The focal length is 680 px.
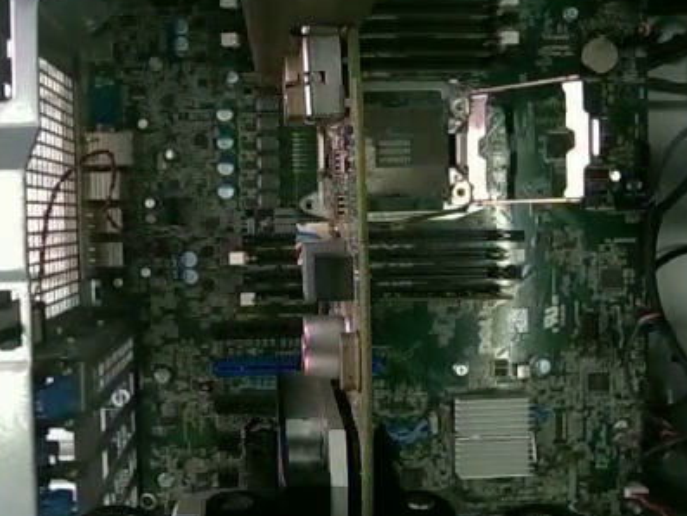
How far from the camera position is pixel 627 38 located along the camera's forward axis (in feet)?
1.247

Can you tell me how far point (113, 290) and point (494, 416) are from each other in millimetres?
218

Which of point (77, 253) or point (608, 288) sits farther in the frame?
point (608, 288)

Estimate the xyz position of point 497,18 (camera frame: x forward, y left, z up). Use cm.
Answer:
(36.5, -8.1, 12.7)

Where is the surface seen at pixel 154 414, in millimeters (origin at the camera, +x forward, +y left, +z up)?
(370, 104, -86)

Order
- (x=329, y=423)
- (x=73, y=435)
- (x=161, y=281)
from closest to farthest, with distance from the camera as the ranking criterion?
(x=329, y=423) < (x=73, y=435) < (x=161, y=281)

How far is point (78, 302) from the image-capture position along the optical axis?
1.052 feet

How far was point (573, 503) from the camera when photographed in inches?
15.56

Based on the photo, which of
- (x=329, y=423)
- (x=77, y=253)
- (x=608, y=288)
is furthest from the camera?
(x=608, y=288)

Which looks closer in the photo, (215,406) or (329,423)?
(329,423)

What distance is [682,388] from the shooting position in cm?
40.1

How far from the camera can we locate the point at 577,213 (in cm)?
38.6

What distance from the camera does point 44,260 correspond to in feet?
0.846

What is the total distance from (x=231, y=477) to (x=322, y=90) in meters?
0.298

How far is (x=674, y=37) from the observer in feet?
1.310

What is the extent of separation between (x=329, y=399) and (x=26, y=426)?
0.448 ft

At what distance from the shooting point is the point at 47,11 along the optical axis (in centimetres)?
24.2

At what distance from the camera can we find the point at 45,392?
246 millimetres

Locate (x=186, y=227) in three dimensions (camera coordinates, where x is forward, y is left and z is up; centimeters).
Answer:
(36.5, 8.6, 1.6)

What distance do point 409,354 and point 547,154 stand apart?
5.24 inches

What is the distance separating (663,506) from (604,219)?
16.3 cm

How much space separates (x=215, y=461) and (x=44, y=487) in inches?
5.14

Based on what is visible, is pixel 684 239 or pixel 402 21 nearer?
pixel 402 21
